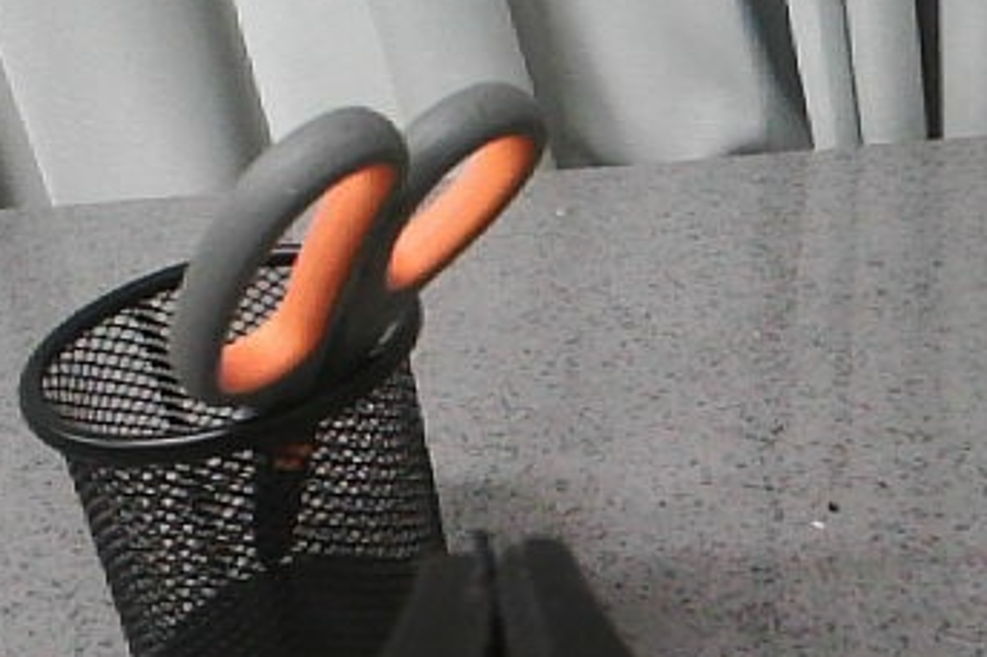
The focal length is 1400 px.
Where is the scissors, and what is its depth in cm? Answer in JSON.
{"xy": [394, 225], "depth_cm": 24.6}
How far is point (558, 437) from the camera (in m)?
0.43
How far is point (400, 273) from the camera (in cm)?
27.4
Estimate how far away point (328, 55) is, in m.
0.64
